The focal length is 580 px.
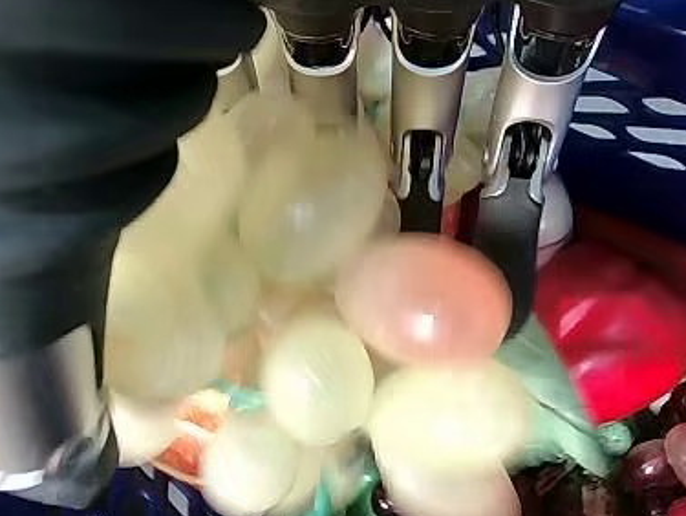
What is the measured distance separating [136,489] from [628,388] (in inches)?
8.97

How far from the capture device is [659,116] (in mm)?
190

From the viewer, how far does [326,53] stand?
12.3 cm

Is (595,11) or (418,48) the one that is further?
(418,48)

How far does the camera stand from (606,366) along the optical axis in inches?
8.88

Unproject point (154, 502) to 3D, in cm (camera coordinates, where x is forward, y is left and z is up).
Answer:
(26.9, 9.0, -11.7)

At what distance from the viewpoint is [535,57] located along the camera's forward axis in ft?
0.366

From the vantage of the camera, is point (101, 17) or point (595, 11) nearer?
point (101, 17)

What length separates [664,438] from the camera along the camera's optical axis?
230 millimetres

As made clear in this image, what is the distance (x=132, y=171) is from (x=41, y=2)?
0.075 feet

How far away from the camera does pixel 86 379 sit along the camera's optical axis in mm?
98

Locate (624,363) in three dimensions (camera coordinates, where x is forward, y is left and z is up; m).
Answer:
(0.225, -0.113, -0.042)

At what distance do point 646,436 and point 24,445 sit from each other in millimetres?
239

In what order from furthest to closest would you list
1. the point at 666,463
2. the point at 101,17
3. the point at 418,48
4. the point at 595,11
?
the point at 666,463
the point at 418,48
the point at 595,11
the point at 101,17

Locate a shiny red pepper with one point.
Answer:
(613, 339)

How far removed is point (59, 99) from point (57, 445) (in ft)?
0.219

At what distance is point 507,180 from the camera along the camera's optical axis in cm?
12.1

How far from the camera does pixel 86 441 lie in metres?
0.103
